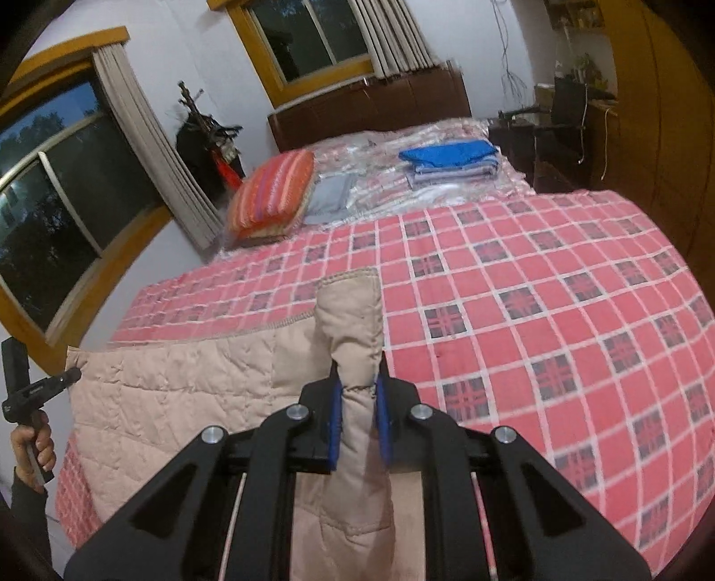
Q1. Let me know the depth of the spot at pixel 565,419.
A1. About 0.18 m.

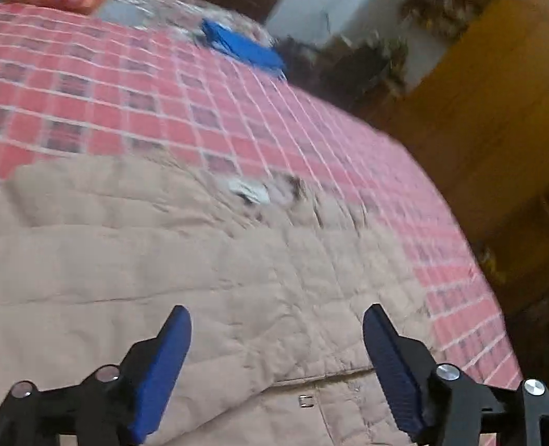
Q2. Let me know the depth of the red checked bedspread at 79,96.
A2. About 0.31 m.

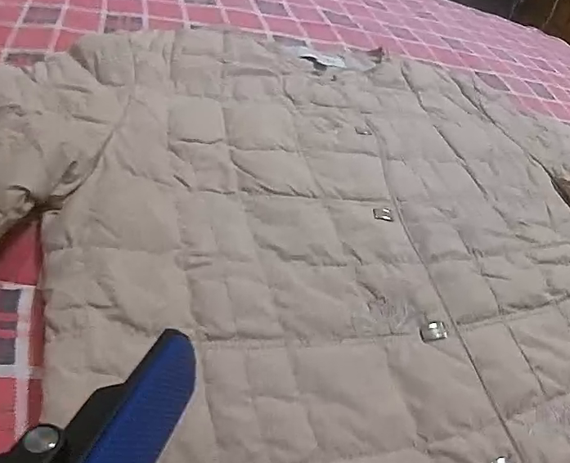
Q3. Let me know the depth of the spot at pixel 108,214.
A3. About 0.28 m.

